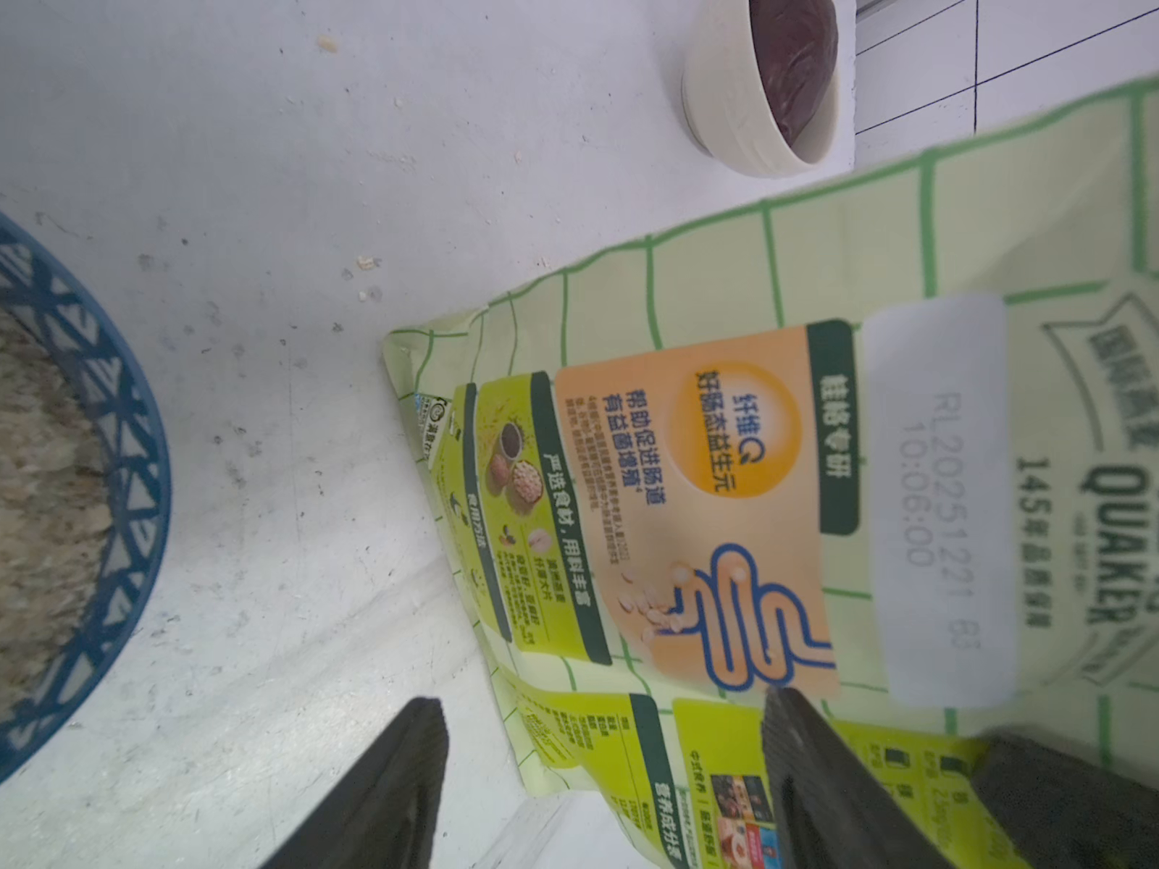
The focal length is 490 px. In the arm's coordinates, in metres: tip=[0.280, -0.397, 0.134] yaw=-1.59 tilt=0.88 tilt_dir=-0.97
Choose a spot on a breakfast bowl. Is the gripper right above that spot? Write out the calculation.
Breakfast bowl: at (122, 421)
Spot straight below the gripper: (579, 710)
Gap right in the image ≈ -0.063 m
Gap up in the image ≈ 0.054 m
Image right, in the arm's axes = (cos(yaw), sin(yaw)) = (cos(-1.59), sin(-1.59)) = (-0.019, -1.000)
Image up, in the arm's axes = (-sin(yaw), cos(yaw)) = (1.000, -0.019)
Move = gap right × image right + gap up × image up = -0.063 × (-0.019, -1.000) + 0.054 × (1.000, -0.019) = (0.055, 0.062) m
New position = tip + move = (0.280, -0.397) + (0.055, 0.062) = (0.335, -0.335) m
Distance to move = √(0.055² + 0.062²) = 0.083 m
Lined up (within 0.02 m)? 0.083 ≥ 0.02, so no
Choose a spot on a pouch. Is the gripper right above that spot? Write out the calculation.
Pouch: at (693, 489)
Spot straight below the gripper: (579, 710)
Gap right in the image ≈ 0.019 m
Gap up in the image ≈ 0.040 m
Image right, in the arm's axes = (cos(yaw), sin(yaw)) = (cos(-1.59), sin(-1.59)) = (-0.019, -1.000)
Image up, in the arm's axes = (-sin(yaw), cos(yaw)) = (1.000, -0.019)
Move = gap right × image right + gap up × image up = 0.019 × (-0.019, -1.000) + 0.040 × (1.000, -0.019) = (0.040, -0.020) m
New position = tip + move = (0.280, -0.397) + (0.040, -0.020) = (0.320, -0.417) m
Distance to move = √(0.040² + (-0.020)²) = 0.045 m
Lined up (within 0.02 m)? 0.045 ≥ 0.02, so no
